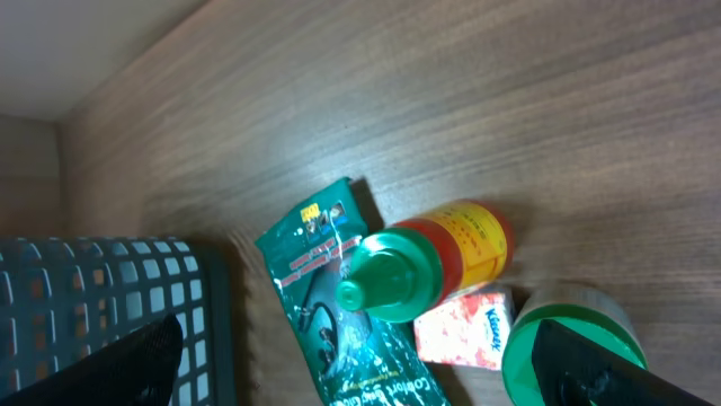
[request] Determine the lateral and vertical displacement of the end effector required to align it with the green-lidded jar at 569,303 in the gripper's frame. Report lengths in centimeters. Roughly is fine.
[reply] It's 11cm to the right and 6cm down in the gripper's frame.
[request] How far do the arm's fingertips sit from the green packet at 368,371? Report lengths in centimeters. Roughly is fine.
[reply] My estimate: 25cm.
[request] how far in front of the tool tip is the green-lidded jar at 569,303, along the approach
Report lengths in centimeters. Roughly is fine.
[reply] I'd say 8cm.
